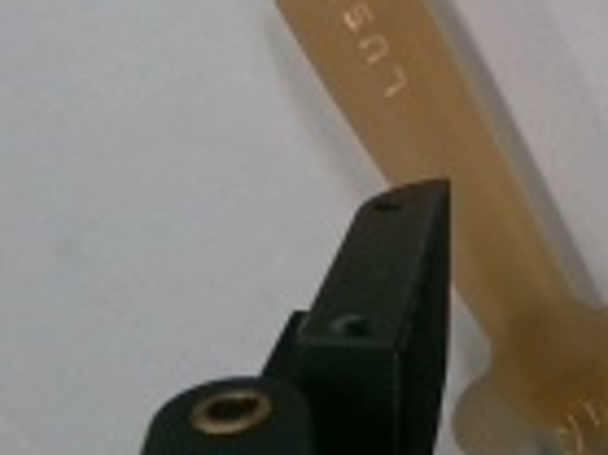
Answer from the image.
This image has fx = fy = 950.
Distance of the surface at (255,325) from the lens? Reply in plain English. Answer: The distance between the lens and the surface at (255,325) is 0.129 meters.
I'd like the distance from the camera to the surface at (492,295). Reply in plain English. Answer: In camera coordinates, the surface at (492,295) has a depth of 0.094 meters.
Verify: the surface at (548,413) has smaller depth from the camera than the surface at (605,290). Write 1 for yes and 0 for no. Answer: 1
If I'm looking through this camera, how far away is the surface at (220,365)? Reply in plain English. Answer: In this image, the depth of the surface at (220,365) is roughly 0.129 meters.
